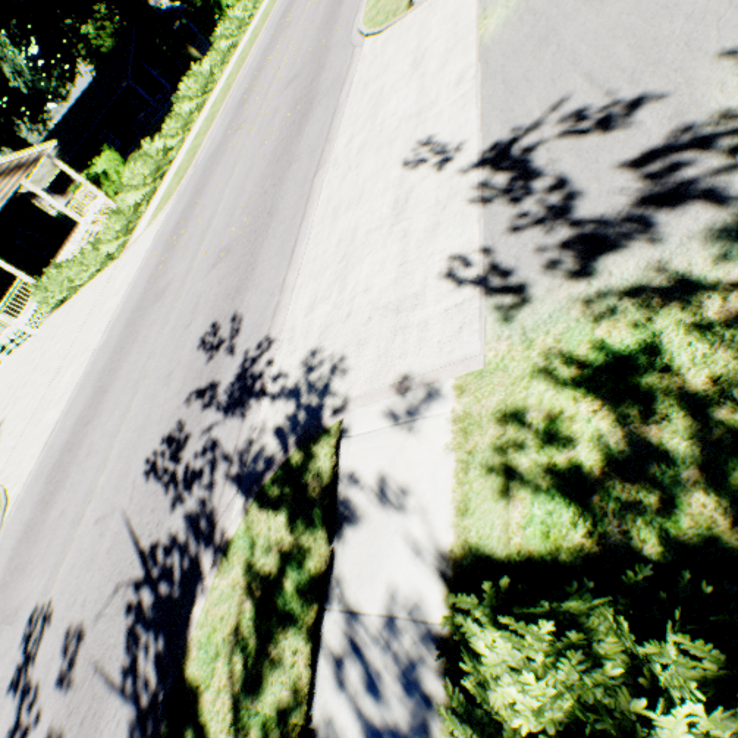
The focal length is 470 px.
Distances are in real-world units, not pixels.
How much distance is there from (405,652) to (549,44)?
7.56 meters

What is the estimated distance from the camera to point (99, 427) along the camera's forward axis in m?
10.3

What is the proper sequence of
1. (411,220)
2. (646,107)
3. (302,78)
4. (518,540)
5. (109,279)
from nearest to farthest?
1. (518,540)
2. (646,107)
3. (411,220)
4. (302,78)
5. (109,279)

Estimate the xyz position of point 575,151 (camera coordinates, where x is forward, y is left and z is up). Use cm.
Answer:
(522, -223, 238)

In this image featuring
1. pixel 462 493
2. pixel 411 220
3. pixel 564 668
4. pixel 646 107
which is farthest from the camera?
pixel 411 220

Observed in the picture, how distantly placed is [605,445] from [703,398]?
68cm

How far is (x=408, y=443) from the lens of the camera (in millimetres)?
4566

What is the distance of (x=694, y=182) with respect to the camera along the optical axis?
4.17m

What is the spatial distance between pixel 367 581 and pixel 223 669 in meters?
1.85

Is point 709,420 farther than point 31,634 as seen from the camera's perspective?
No

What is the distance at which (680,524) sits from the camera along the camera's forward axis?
3.11 metres

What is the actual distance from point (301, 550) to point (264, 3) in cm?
3722

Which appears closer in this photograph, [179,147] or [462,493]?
[462,493]

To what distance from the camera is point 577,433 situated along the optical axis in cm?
375

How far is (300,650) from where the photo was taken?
13.7 feet

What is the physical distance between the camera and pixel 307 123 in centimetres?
1157

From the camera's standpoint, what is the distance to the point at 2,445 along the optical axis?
1567 centimetres

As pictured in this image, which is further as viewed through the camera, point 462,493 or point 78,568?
point 78,568

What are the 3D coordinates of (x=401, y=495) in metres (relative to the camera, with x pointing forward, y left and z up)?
(4.33, -0.27, -1.13)

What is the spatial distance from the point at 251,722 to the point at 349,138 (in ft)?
30.4

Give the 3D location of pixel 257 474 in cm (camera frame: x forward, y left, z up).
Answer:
(588, 143, -132)

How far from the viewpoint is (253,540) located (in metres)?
5.23

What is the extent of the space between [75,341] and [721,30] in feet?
60.9
